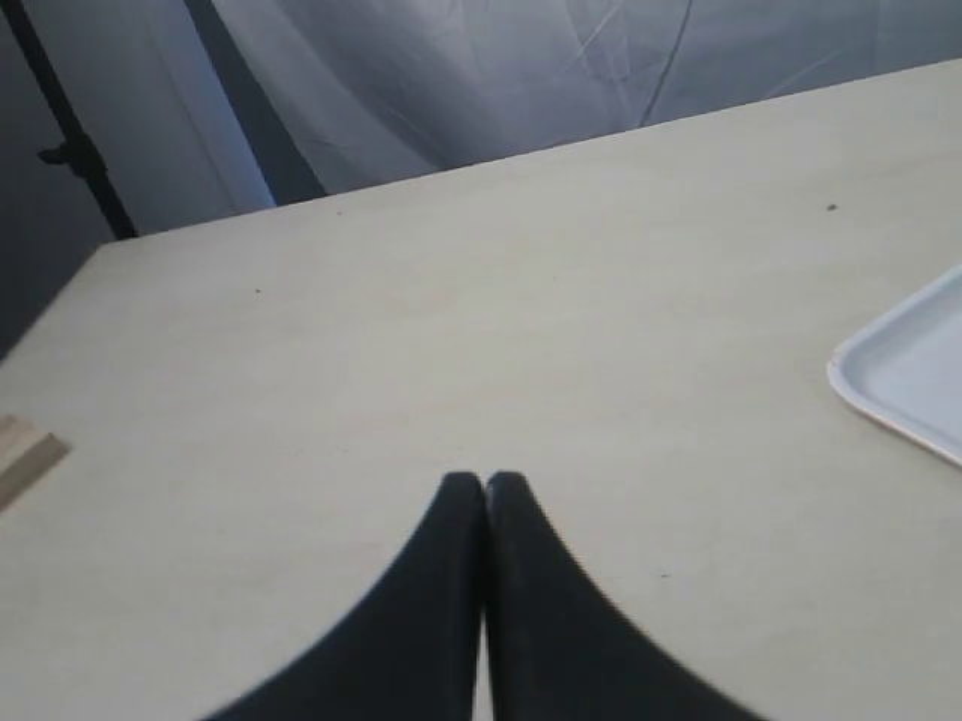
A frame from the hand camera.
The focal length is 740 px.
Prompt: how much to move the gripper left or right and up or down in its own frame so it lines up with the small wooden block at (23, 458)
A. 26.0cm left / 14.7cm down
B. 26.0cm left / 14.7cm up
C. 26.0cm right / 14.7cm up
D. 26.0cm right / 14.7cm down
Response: A

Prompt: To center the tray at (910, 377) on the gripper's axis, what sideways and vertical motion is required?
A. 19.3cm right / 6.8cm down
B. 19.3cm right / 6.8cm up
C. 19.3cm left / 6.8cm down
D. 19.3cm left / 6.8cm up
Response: A

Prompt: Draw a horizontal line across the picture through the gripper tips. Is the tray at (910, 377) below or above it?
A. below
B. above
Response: B

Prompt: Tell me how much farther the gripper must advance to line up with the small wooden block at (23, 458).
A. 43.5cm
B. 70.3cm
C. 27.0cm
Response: C

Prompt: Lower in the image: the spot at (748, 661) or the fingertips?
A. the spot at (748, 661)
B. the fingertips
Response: A

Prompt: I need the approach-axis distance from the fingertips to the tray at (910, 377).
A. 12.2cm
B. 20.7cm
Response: B

